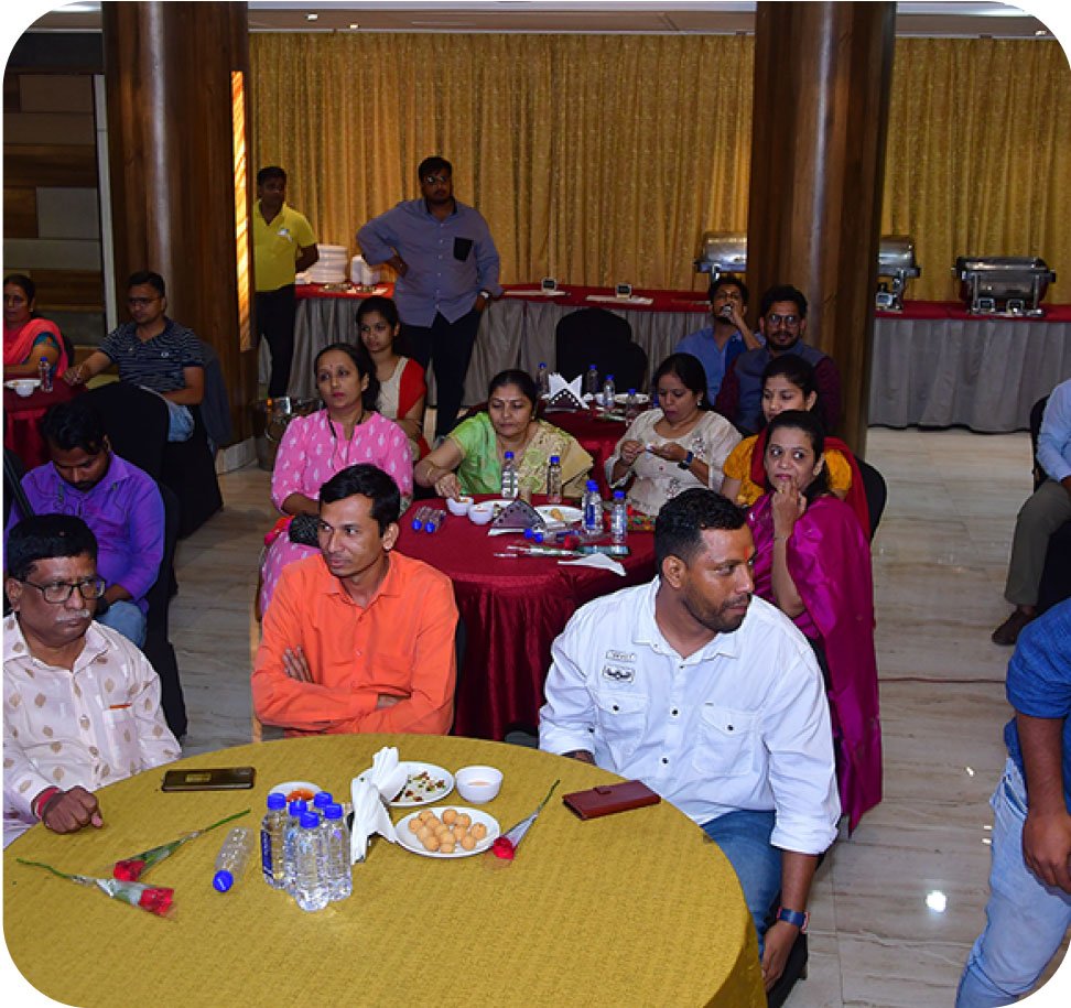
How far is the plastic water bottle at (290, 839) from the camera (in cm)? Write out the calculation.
Edges: (300, 798), (285, 888)
Real size ≈ 13.9 cm
Apparent size = √((300 − 285)² + (888 − 798)²) = 91 px
Focal length ≈ 1360 px
Depth = focal length × real size ÷ apparent size = 1360 × 13.9 ÷ 91 = 207.7 cm
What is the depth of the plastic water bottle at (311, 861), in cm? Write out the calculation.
Edges: (311, 811), (311, 912)
Real size ≈ 15.1 cm
Apparent size = 912 − 811 = 101 px
Depth = focal length × real size ÷ apparent size = 1360 × 15.1 ÷ 101 = 203.3 cm
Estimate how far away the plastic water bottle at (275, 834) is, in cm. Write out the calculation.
Edges: (274, 792), (273, 888)
Real size ≈ 15.0 cm
Apparent size = √((274 − 273)² + (888 − 792)²) = 96 px
Depth = focal length × real size ÷ apparent size = 1360 × 15.0 ÷ 96 = 212.5 cm
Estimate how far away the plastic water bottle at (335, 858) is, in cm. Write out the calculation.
Edges: (334, 802), (342, 900)
Real size ≈ 15.0 cm
Apparent size = √((342 − 334)² + (900 − 802)²) = 98 px
Depth = focal length × real size ÷ apparent size = 1360 × 15.0 ÷ 98 = 208.2 cm
